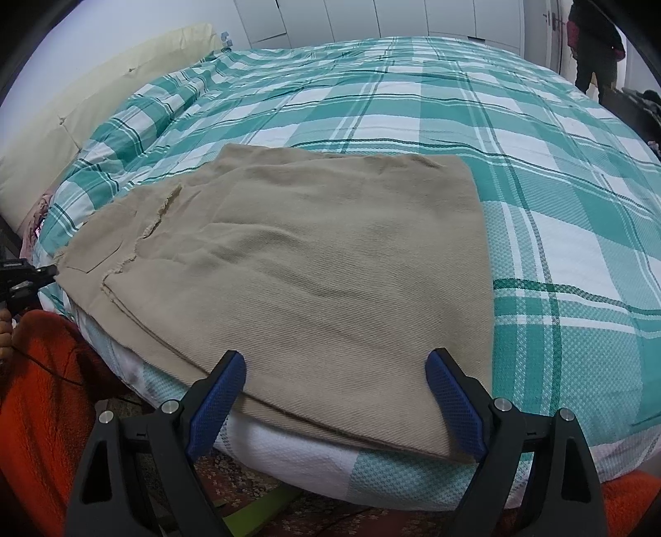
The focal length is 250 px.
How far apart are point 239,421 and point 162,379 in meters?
0.074

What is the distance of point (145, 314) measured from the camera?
0.145 meters

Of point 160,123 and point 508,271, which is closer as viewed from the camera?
point 508,271

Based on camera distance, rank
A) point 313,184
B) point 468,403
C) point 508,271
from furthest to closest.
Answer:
point 313,184 → point 508,271 → point 468,403

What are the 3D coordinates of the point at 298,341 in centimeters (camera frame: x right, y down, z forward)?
(-1.8, 2.8, 12.1)

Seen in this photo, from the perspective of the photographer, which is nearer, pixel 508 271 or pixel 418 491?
pixel 418 491

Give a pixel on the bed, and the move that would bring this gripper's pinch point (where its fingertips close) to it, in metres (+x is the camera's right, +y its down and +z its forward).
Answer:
[413,124], offset (0.096, -0.230, 0.124)

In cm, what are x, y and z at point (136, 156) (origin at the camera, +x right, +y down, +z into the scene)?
(-58.3, -37.6, 50.8)

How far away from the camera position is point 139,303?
15.3 centimetres

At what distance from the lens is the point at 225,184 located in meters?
0.211

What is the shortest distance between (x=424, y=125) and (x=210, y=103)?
71.1 centimetres

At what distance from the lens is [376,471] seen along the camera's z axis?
9.9cm

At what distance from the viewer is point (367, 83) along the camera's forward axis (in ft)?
1.197

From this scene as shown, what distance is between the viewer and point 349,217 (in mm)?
155

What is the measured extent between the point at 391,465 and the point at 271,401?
0.066 metres

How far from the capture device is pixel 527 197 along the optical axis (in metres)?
0.157

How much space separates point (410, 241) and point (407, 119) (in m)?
0.227

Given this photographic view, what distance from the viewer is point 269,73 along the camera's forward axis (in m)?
0.697
